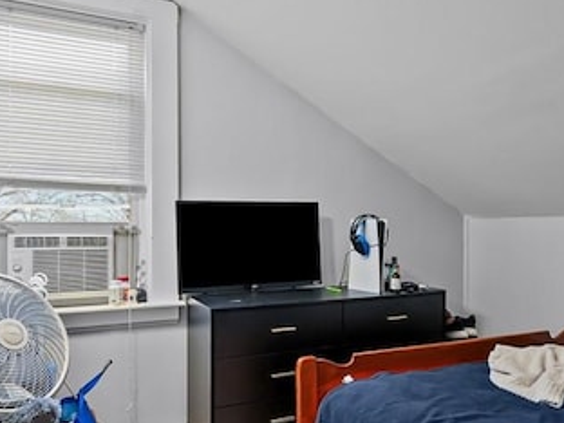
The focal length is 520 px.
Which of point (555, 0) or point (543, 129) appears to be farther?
point (543, 129)

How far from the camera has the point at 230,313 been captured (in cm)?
224

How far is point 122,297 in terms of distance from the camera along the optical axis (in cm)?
260

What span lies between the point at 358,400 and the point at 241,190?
1.43 meters

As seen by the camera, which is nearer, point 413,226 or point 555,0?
point 555,0

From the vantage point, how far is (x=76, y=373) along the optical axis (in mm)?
2505

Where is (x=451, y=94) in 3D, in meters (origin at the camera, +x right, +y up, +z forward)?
(0.74, 0.50, 2.21)

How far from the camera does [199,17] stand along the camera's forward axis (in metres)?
2.74

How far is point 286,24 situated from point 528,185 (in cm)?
142

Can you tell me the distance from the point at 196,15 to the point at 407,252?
181cm

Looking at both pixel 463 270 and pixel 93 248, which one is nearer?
pixel 93 248

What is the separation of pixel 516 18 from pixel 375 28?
58cm

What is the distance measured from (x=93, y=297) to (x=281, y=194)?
1.09m

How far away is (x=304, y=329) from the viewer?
93.6 inches

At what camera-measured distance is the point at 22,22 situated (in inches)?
101

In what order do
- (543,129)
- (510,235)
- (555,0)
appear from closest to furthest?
(555,0) → (543,129) → (510,235)

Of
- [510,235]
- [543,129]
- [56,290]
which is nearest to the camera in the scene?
[543,129]

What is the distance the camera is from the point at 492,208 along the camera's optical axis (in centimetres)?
305

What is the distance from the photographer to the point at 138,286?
2667 mm

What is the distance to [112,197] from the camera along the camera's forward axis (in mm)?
2687

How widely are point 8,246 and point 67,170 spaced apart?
1.42 feet

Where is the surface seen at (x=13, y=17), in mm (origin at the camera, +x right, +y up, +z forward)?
(-1221, 889, 2553)

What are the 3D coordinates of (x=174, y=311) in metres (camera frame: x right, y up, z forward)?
(-0.53, -0.51, 2.66)
